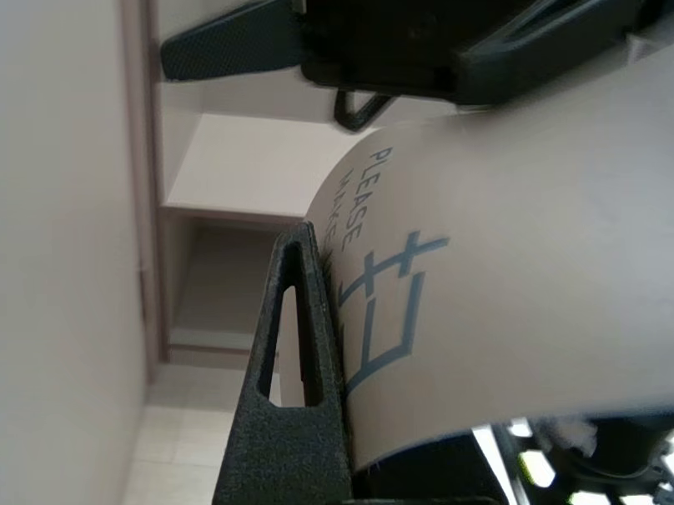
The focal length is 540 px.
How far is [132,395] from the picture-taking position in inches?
36.08

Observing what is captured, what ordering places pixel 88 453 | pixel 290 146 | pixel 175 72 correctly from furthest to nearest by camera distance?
pixel 290 146
pixel 88 453
pixel 175 72

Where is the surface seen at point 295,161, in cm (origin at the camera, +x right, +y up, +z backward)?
(-9.5, 20.2, -120.8)

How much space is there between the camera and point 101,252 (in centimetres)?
67.9

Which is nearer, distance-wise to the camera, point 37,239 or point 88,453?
point 37,239

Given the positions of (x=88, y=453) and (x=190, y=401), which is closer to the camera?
(x=88, y=453)

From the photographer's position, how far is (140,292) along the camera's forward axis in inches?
36.70

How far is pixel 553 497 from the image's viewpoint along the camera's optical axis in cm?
45.0

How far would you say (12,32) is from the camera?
0.398 meters

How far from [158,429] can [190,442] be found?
67 millimetres

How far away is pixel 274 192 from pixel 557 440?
73.6 cm

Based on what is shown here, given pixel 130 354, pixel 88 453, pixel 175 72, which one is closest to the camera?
pixel 175 72

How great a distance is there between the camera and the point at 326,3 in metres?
0.207

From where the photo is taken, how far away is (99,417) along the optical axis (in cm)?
71.5

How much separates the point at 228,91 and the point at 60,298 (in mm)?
876

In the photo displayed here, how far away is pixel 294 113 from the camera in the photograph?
1.383m

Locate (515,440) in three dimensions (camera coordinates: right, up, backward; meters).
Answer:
(0.155, -0.165, -0.489)

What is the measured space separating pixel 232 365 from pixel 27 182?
0.779 m

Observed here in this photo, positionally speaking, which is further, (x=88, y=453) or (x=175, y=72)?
(x=88, y=453)

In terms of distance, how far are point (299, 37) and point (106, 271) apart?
587 millimetres

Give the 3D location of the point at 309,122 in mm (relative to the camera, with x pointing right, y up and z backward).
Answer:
(-73, 332, -1399)

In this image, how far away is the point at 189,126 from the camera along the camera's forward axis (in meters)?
1.148

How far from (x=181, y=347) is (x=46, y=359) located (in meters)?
0.622
